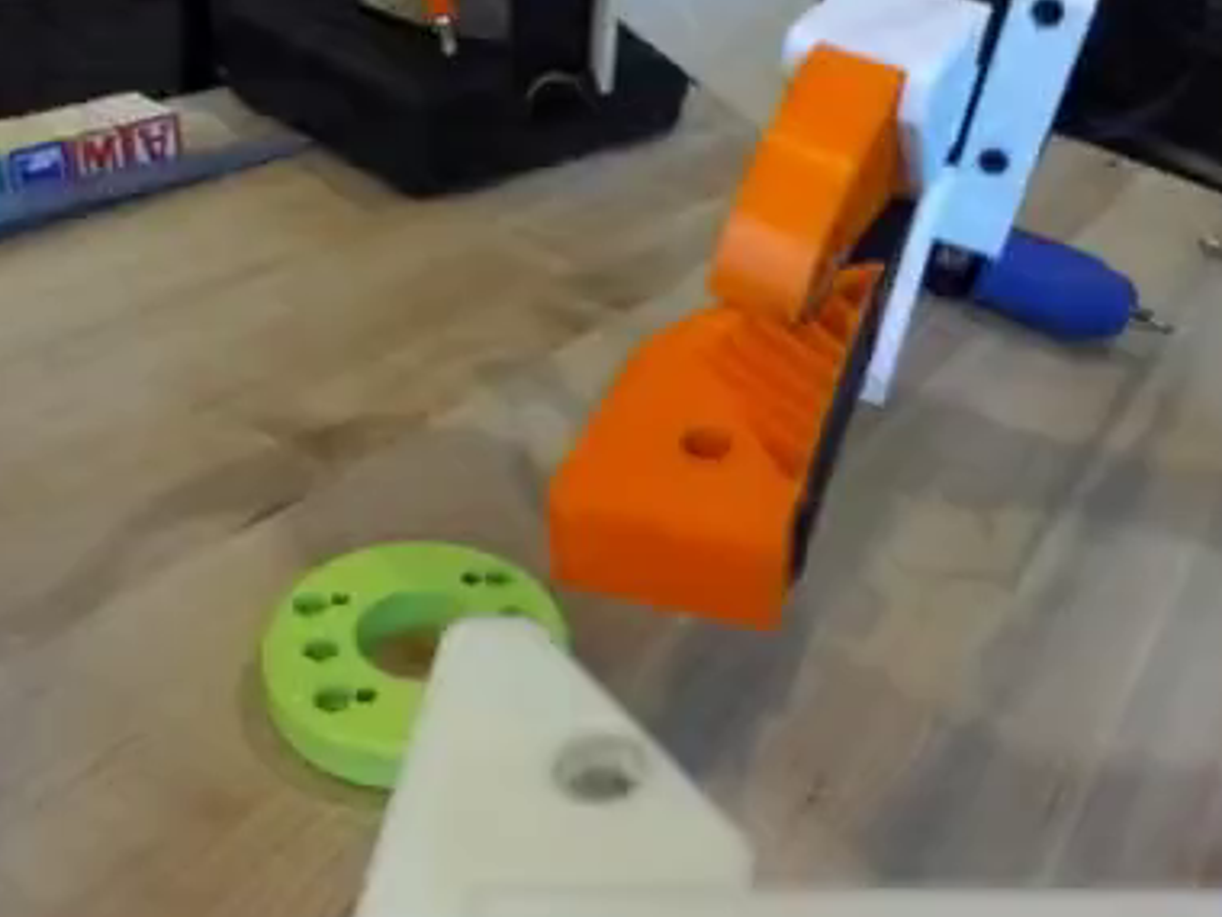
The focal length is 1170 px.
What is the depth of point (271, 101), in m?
0.66
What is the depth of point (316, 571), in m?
0.39
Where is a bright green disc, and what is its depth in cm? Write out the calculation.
Position in the image: (374, 606)
Edge pixels: (284, 732), (498, 556)
Size in pixels = sqrt((498 - 284)**2 + (732 - 556)**2) = 277 px
Physical size ~ 8.6 cm
Depth = focal length * physical size / size in pixels = 1170 * 8.6 / 277 = 36.3 cm
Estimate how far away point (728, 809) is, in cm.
34.4
